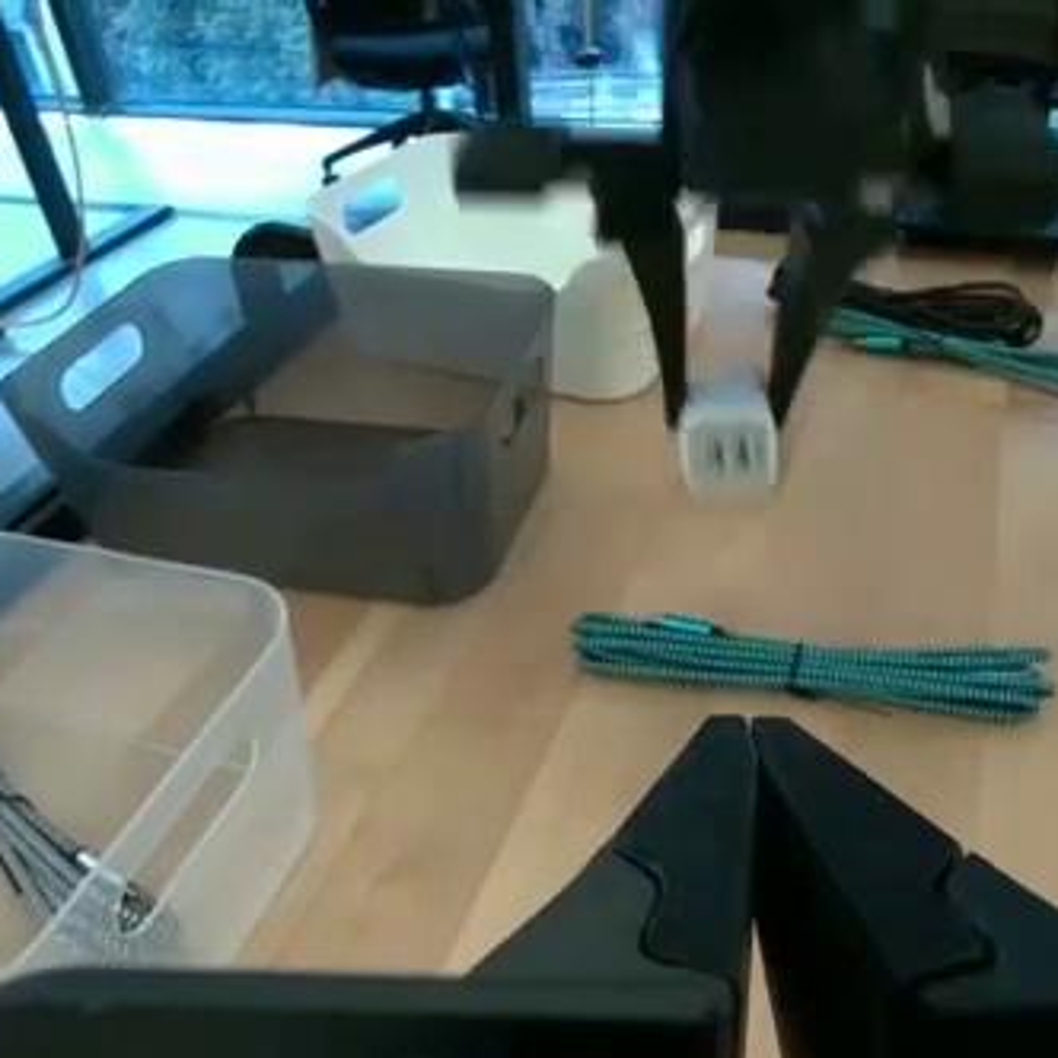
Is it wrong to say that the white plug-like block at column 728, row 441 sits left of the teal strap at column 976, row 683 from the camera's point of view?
no
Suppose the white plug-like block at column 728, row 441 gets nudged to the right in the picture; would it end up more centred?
no
